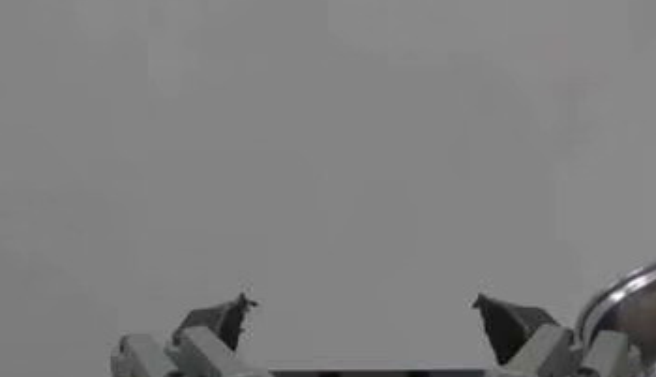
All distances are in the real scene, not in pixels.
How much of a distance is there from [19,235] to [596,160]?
593 millimetres

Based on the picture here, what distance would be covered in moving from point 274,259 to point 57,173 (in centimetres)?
23.5

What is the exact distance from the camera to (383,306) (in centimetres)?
64.4

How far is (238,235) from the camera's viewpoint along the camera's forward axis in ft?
2.07

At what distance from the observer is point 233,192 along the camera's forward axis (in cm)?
62.7

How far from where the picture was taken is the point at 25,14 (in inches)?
23.68

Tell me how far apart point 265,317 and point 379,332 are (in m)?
0.12

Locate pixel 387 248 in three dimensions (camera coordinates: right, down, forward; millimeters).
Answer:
(61, 61, 638)

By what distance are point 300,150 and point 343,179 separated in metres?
0.05

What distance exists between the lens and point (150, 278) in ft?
2.08

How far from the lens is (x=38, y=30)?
1.980ft

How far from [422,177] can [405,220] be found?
4.7 centimetres

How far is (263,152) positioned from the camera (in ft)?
2.04

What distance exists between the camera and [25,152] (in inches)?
24.22

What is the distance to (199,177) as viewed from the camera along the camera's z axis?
2.046 feet

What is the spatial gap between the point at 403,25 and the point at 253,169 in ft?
0.69

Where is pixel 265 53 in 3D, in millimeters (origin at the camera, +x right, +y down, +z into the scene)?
(-63, -135, 613)

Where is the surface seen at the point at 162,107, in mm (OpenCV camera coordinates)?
(-166, -81, 615)
